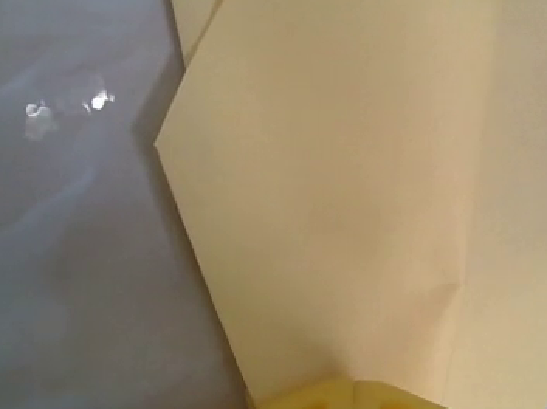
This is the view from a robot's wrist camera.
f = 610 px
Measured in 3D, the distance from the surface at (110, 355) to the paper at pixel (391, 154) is 5 cm.
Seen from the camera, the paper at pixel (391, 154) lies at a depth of 9 cm.
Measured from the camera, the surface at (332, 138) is 9 cm away.
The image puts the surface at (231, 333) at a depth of 8 cm.
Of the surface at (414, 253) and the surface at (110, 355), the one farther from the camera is the surface at (414, 253).
